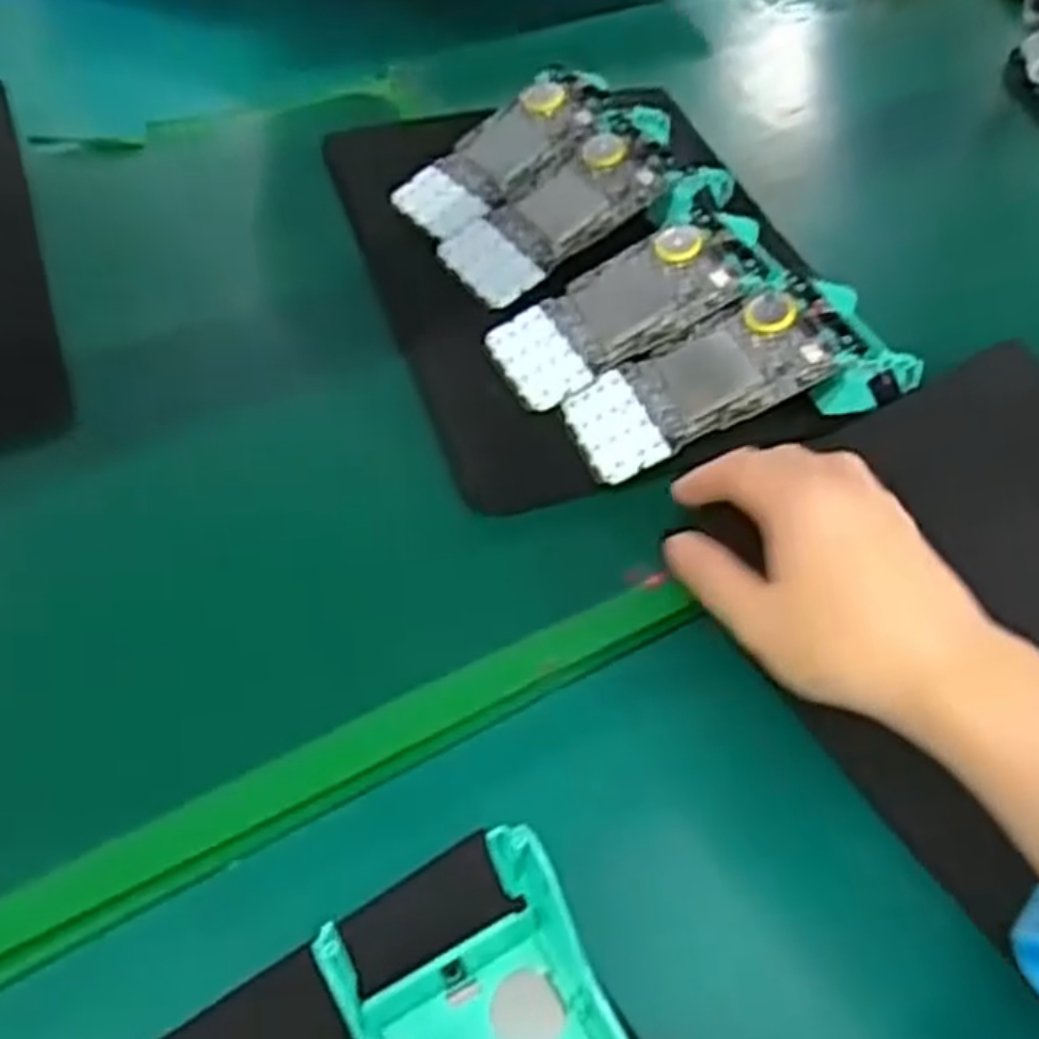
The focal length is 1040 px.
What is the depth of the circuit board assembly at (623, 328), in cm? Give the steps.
Edge pixels: (505, 380), (742, 244)
Physical span: about 14.5 cm
Span in the image = sqrt((742 - 505)^2 + (380 - 244)^2) = 273 px
Depth = focal length * physical span / span in the image = 1040 * 14.5 / 273 = 55.2 cm
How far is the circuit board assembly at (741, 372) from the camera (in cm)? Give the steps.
Edge pixels: (584, 459), (921, 358)
Physical span: about 17.6 cm
Span in the image = sqrt((921 - 584)^2 + (459 - 358)^2) = 352 px
Depth = focal length * physical span / span in the image = 1040 * 17.6 / 352 = 52.0 cm
